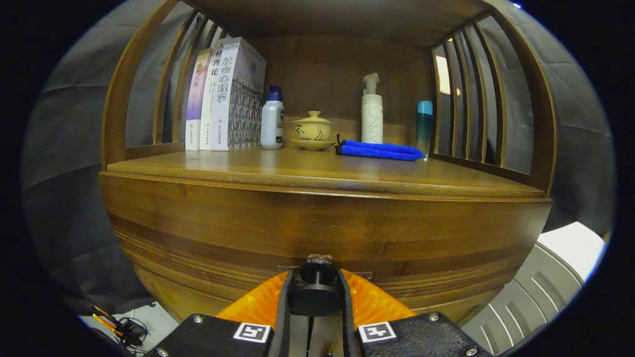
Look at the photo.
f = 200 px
How far from the camera would you say the small lidded tea bowl at (312,129) is? Report lengths in millimetres. Answer in JSON.
Answer:
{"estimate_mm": 354}
Give me the range from the camera to point (346,268). Report lengths in millimetres. Answer in JSON.
Answer:
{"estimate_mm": 144}
What distance is there between the blue cap at (274,94) and the white pump bottle at (371,112)? Report lengths in millimetres. Answer in JSON.
Answer:
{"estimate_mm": 190}
Do you think the folded blue cloth at (379,150) or point (210,201) is closer to the camera? Answer in JSON.
Answer:
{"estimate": "point (210,201)"}
Based on this photo, what's the distance between the folded blue cloth at (379,150) and the small lidded tea bowl at (312,129)? Report lengths in millimetres. Answer in JSON.
Answer:
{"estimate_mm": 123}
